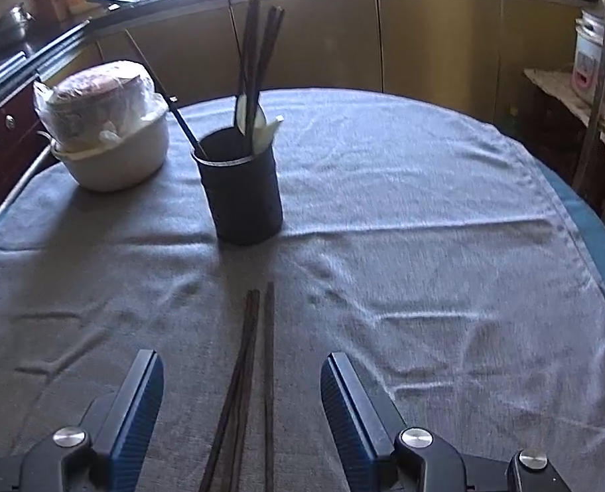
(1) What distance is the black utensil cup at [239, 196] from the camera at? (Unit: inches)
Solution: Roughly 15 in.
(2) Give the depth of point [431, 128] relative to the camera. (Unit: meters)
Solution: Its depth is about 0.58 m.
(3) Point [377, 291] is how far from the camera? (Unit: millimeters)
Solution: Approximately 365 mm.
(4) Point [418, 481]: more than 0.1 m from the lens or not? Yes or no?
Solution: No
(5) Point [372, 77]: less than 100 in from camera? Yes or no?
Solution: Yes
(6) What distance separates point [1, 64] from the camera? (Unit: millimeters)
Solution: About 683 mm.
